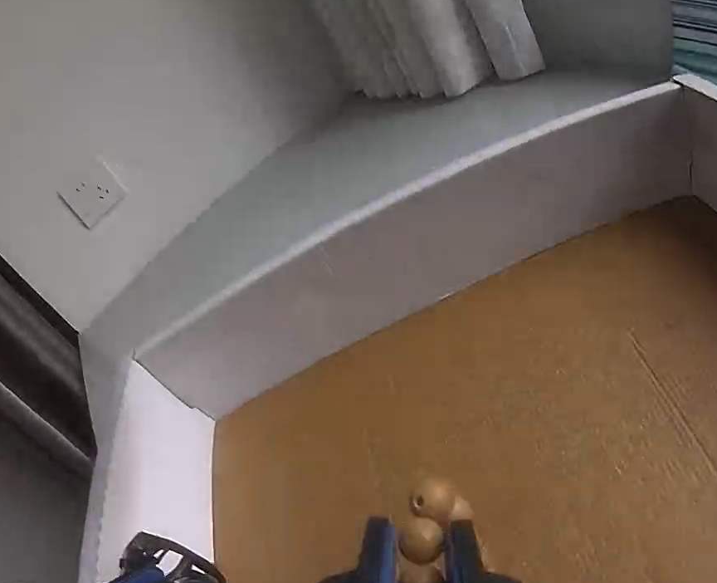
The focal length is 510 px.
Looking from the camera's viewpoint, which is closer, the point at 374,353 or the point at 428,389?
the point at 428,389

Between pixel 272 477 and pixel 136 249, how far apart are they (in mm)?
618

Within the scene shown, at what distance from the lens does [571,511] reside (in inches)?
8.80

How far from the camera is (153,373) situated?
14.68 inches

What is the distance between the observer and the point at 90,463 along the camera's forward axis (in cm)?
67.3

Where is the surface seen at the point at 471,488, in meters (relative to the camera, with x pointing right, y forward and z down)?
(0.062, 0.261, 0.108)

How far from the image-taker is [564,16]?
57.5 cm

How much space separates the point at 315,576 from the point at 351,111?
75.3cm

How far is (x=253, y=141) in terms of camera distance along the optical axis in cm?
87.0

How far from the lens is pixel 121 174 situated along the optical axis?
2.525ft

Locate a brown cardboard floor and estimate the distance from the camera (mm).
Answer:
(588, 422), 255 mm

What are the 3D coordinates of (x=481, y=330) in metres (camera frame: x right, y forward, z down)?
(0.084, 0.342, 0.026)

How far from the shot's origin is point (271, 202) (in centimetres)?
72.1

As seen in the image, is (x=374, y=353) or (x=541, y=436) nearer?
(x=541, y=436)

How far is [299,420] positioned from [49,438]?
0.506 m

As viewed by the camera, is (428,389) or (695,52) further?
(695,52)

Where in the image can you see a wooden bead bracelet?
(422, 542)

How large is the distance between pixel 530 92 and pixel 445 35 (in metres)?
0.142

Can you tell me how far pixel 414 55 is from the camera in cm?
68.7
